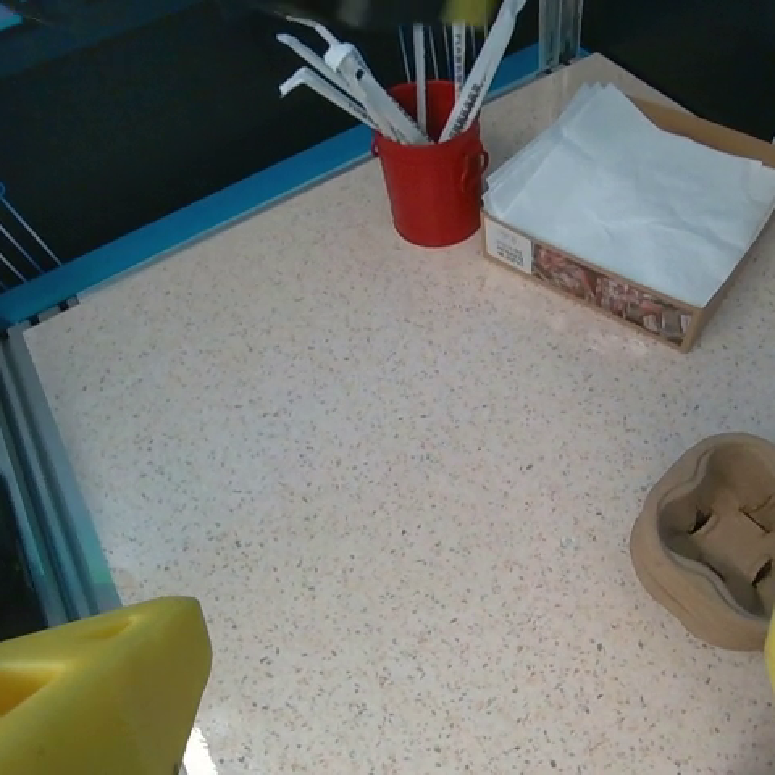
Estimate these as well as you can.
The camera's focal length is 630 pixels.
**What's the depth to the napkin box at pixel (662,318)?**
Its depth is about 0.506m.

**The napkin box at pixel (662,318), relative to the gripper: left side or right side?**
Right, judging by the image.

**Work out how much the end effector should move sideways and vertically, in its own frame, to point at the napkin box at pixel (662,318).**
Move 0.145m to the right and 0.098m down.

